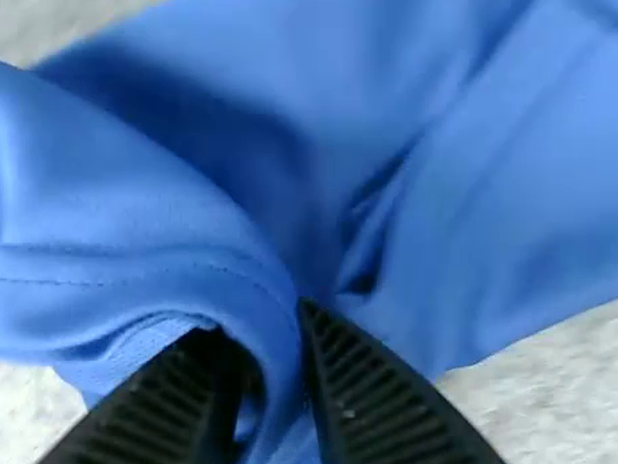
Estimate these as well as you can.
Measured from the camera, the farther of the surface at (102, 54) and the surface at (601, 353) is the surface at (601, 353).
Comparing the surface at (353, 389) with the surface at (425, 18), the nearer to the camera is the surface at (353, 389).
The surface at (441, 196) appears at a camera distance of 17 cm.
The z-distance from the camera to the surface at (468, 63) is 16 cm.
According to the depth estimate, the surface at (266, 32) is 16 cm from the camera.
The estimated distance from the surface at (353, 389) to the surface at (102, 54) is 11 cm.
